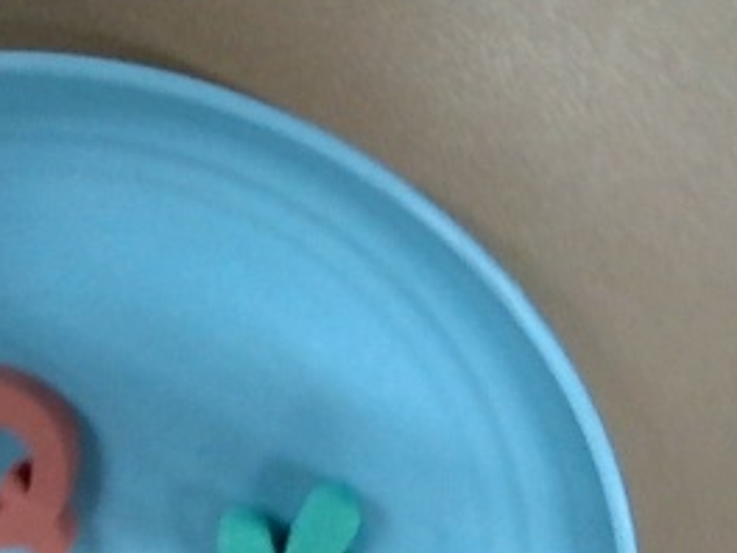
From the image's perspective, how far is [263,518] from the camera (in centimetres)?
19.1

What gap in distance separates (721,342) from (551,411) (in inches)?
1.43

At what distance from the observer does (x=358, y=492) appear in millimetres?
191

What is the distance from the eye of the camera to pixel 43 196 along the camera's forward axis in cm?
17.1

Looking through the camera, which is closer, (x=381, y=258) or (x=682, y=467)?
(x=381, y=258)

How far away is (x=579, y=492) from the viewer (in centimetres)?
18.0

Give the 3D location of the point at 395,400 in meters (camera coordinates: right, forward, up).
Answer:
(0.004, 0.186, -0.021)

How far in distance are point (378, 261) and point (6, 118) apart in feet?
0.20

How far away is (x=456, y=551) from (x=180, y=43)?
0.329 ft

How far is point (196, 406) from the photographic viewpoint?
18.5 cm

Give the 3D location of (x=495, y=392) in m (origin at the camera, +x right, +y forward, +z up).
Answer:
(0.020, 0.182, -0.019)

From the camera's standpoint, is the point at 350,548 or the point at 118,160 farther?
the point at 350,548

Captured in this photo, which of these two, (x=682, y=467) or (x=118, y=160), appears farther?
(x=682, y=467)

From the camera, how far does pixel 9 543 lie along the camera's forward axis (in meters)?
0.18

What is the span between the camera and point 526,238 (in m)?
0.18

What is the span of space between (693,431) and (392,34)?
8.7 cm

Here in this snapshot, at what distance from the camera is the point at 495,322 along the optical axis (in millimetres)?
171

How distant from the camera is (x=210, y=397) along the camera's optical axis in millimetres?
185

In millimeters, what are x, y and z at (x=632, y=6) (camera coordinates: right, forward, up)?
(41, 177, 42)

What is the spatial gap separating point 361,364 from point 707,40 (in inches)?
2.97

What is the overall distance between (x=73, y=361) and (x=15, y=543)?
3.3cm
